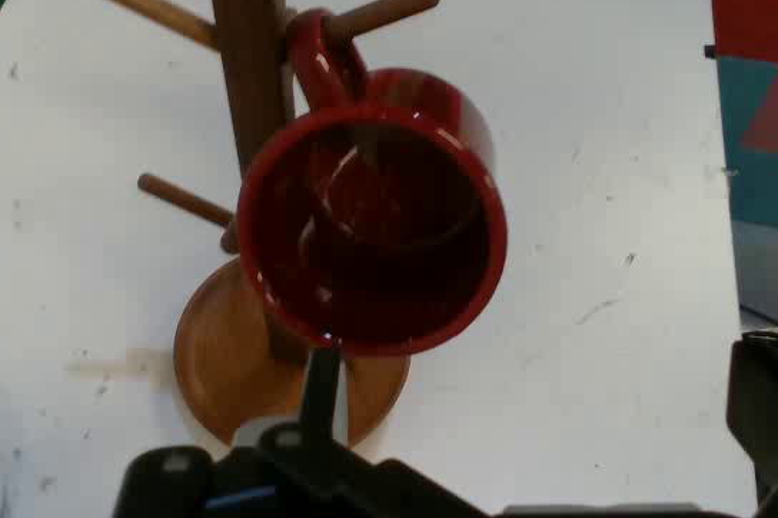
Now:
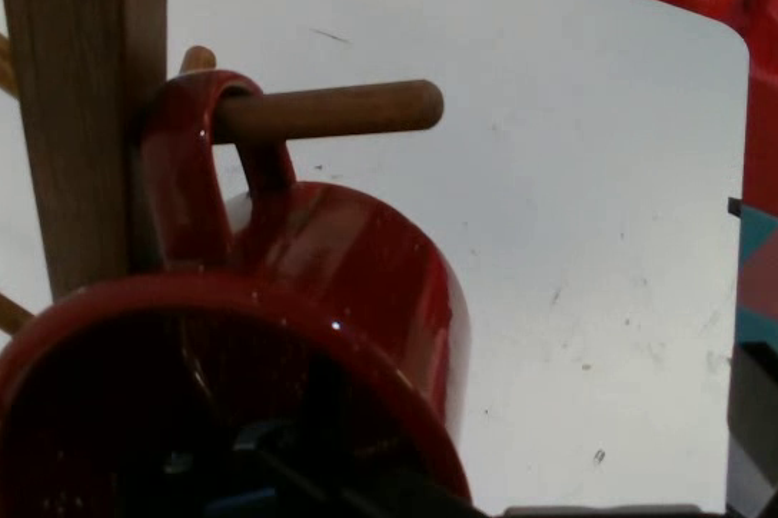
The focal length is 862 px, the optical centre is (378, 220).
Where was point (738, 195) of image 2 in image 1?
[712, 41]
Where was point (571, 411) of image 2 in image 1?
[603, 231]
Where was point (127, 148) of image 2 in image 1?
[278, 62]
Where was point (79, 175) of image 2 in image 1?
[254, 85]
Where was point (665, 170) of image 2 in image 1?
[647, 37]
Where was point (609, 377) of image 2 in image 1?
[628, 201]
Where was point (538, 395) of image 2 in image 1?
[575, 225]
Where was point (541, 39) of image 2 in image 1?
out of view
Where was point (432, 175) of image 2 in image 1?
[459, 84]
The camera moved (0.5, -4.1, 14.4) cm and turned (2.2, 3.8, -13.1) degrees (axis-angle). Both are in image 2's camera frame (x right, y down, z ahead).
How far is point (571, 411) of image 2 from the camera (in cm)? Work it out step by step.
Match in image 1: (603, 231)
Lens distortion: small
With the camera's turn undone = (603, 231) rotated by (-2.2, -3.8, 13.1) degrees = (532, 307)
Disparity in y = 307 - 411 = -104 px
Pixels from centre = 307 - 220 = 87 px
Depth = (focal length × move down - pixels from centre × move ahead) / disparity = (862 × (-4.1) - 87 × 14.4) / (-104) = (-3534.2 - 1252.8) / (-104) = -4787 / (-104) = 46.0 cm
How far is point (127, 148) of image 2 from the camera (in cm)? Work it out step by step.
Match in image 1: (278, 62)
Lens distortion: small
With the camera's turn undone = (278, 62) rotated by (-2.2, -3.8, 13.1) degrees = (256, 69)
Disparity in x = 256 - 127 = 129 px
Pixels from centre = 256 - 378 = -122 px
Depth = (focal length × move right - pixels from centre × move ahead) / disparity = (862 × 0.5 - (-122) × 14.4) / 129 = (431 - (-1756.8)) / 129 = 2187.8 / 129 = 17.0 cm
